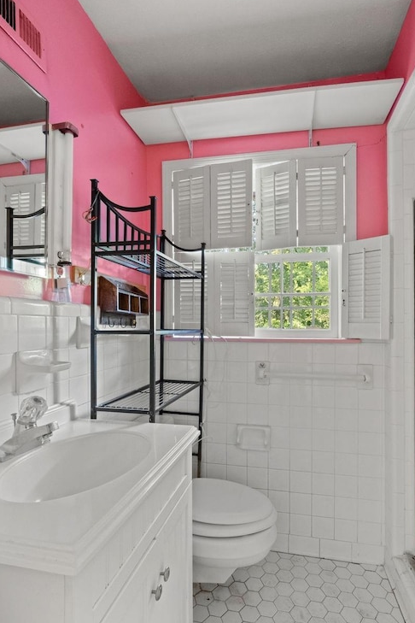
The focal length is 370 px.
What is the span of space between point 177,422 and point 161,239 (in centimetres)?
108

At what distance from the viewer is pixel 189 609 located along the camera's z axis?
4.17 ft

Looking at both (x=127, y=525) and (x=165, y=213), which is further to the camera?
(x=165, y=213)

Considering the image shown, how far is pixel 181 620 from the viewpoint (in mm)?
1179

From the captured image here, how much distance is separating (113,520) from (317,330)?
1.71m

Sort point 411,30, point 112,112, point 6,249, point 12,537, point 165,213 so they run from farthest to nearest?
point 165,213 > point 112,112 > point 411,30 > point 6,249 > point 12,537

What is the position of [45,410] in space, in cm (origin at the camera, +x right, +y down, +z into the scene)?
(-48, 30, 114)

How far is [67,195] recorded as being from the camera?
55.6 inches

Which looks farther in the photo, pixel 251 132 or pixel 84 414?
pixel 251 132

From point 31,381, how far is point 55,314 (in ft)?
0.86

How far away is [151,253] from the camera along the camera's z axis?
1.44 m

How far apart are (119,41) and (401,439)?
7.79 feet

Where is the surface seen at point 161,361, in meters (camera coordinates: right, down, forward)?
(-0.27, 0.30, 2.22)

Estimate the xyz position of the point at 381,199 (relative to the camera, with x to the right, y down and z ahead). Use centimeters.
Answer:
(95, -61, 199)

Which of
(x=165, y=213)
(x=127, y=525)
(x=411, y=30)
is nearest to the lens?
(x=127, y=525)

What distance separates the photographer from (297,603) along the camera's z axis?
1.64 meters

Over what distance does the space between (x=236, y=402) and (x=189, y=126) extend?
158 centimetres

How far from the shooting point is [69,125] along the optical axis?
1.37 metres

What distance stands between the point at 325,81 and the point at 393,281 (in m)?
1.19

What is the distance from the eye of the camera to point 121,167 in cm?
201

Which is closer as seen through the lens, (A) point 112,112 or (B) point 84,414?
(B) point 84,414

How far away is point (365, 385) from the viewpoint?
1946 millimetres

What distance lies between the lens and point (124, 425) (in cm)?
137
